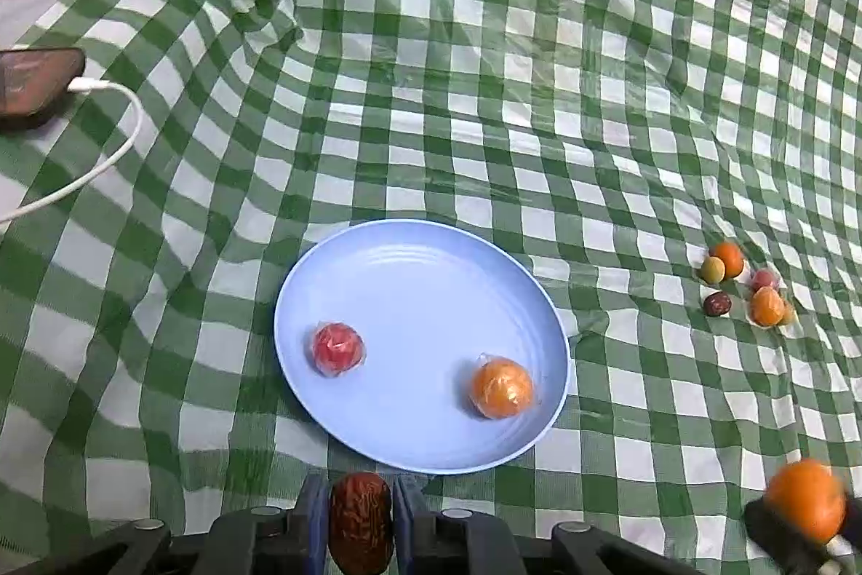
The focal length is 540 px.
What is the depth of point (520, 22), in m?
0.501
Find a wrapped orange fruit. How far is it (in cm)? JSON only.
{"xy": [500, 387], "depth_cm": 32.5}
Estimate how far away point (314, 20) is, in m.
0.511
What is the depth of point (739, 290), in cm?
44.7
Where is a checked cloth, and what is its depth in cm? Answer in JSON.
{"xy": [452, 111], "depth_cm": 52.2}
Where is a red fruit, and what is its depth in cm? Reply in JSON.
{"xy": [337, 348], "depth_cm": 32.6}
